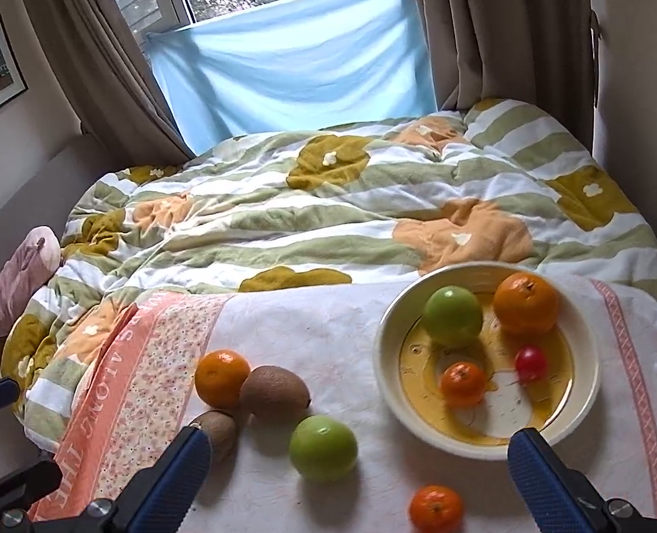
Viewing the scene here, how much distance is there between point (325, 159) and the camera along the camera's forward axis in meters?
0.978

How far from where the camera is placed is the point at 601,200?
0.617 metres

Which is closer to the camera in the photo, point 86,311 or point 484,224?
point 484,224

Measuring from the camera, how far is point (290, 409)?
0.281 meters

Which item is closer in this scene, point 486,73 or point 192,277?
point 192,277

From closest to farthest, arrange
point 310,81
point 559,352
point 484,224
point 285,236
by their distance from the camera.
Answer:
point 559,352, point 484,224, point 285,236, point 310,81

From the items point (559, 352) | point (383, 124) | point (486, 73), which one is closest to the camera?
point (559, 352)

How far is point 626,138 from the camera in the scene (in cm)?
80.2

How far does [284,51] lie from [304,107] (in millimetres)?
271

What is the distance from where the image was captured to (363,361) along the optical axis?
1.064 ft

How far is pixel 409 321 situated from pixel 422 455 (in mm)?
127

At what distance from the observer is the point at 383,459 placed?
25.0 centimetres

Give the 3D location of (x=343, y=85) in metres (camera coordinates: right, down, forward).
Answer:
(0.045, -0.753, 1.347)

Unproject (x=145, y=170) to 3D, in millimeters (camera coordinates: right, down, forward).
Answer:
(-799, -450, 1396)

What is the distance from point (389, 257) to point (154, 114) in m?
1.286

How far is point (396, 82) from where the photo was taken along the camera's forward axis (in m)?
1.298

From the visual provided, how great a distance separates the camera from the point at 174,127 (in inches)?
56.83

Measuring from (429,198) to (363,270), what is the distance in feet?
0.800

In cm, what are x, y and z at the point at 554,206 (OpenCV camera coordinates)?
(47.0, -14.9, 64.6)

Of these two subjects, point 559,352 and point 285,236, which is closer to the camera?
point 559,352

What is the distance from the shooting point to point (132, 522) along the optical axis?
2.20 inches

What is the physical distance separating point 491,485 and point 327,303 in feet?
0.825

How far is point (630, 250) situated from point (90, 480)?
89.3 centimetres
